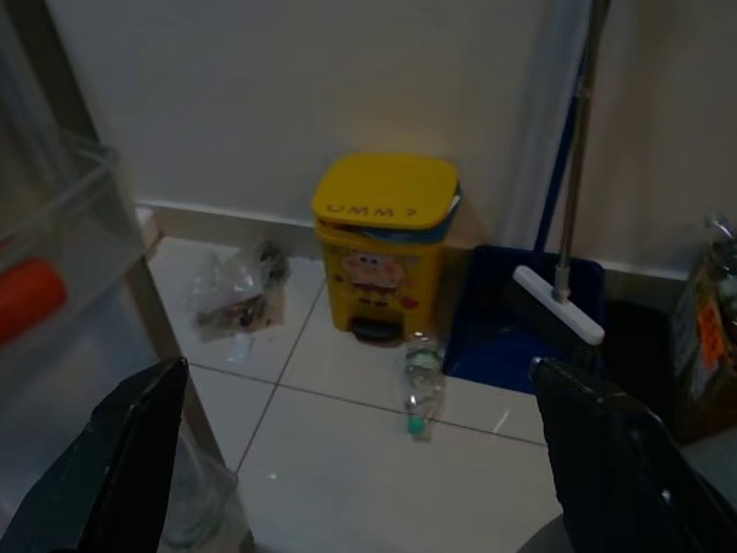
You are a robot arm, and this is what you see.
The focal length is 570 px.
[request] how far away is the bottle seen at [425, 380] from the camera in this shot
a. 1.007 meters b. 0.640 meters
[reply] a.
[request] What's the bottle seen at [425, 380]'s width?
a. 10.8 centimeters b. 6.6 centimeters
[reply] b.
